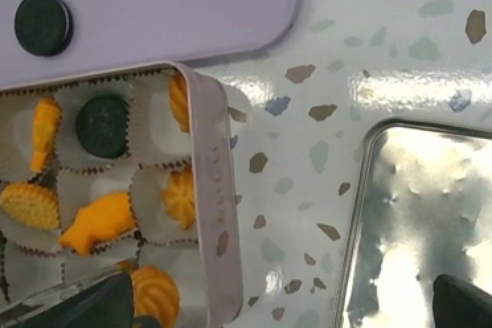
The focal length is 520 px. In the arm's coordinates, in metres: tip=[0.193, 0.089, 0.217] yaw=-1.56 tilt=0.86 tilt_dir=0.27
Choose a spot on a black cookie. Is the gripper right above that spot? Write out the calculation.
Black cookie: pixel (101, 121)
Spot straight below the gripper: (373, 236)
Gap right in the picture ≈ -0.195 m
Gap up in the picture ≈ 0.081 m
Picture right, in the arm's axes = (cos(yaw), sin(yaw)) = (cos(-1.56), sin(-1.56)) = (0.011, -1.000)
Picture up, in the arm's axes = (-sin(yaw), cos(yaw)) = (1.000, 0.011)
Move = gap right * picture right + gap up * picture up = -0.195 * (0.011, -1.000) + 0.081 * (1.000, 0.011) = (0.079, 0.196) m
Goal = tip + move = (0.193, 0.089) + (0.079, 0.196) = (0.272, 0.285) m
Distance to move = sqrt(0.079^2 + 0.196^2) = 0.211 m
Lined up (within 0.02 m)? 0.211 >= 0.02, so no
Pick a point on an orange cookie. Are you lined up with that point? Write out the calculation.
Orange cookie: pixel (154, 288)
Spot straight below the gripper: (373, 236)
Gap right in the picture ≈ -0.130 m
Gap up in the picture ≈ -0.033 m
Picture right, in the arm's axes = (cos(yaw), sin(yaw)) = (cos(-1.56), sin(-1.56)) = (0.011, -1.000)
Picture up, in the arm's axes = (-sin(yaw), cos(yaw)) = (1.000, 0.011)
Move = gap right * picture right + gap up * picture up = -0.130 * (0.011, -1.000) + (-0.033) * (1.000, 0.011) = (-0.034, 0.130) m
Goal = tip + move = (0.193, 0.089) + (-0.034, 0.130) = (0.159, 0.219) m
Distance to move = sqrt((-0.034)^2 + 0.130^2) = 0.134 m
Lined up (within 0.02 m)? 0.134 >= 0.02, so no
